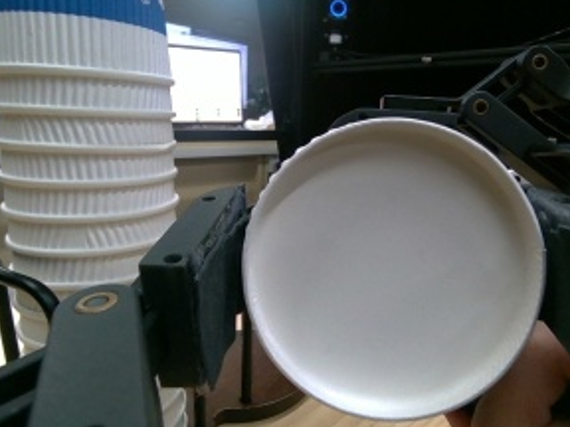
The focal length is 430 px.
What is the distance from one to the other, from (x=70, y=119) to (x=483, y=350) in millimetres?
180

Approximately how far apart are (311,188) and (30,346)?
0.19 meters

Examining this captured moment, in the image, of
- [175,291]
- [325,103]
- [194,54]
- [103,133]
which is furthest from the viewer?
[194,54]

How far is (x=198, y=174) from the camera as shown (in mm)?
1815

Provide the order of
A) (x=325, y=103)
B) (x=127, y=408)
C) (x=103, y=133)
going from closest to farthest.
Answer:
(x=127, y=408), (x=103, y=133), (x=325, y=103)

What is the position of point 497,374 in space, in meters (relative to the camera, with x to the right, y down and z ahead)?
(0.041, 0.031, 0.078)

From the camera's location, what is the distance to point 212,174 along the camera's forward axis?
73.06 inches

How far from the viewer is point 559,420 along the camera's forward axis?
11.2 centimetres

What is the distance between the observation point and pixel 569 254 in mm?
78

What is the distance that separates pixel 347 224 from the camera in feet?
0.30

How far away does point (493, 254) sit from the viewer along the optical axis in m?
0.09

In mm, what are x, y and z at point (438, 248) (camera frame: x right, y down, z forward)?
(33, 7, 89)

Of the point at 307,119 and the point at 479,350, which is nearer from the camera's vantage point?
the point at 479,350

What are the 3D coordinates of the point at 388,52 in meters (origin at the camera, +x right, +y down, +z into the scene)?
(0.354, -0.548, 1.420)

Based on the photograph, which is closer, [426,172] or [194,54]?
[426,172]

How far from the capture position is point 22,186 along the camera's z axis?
200 millimetres

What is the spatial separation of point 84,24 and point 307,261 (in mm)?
152

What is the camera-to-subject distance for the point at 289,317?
92 millimetres

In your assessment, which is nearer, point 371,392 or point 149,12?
point 371,392

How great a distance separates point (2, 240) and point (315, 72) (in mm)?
1126

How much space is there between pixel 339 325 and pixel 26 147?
0.535ft

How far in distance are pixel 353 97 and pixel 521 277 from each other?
4.906ft

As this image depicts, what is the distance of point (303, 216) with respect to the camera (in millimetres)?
95
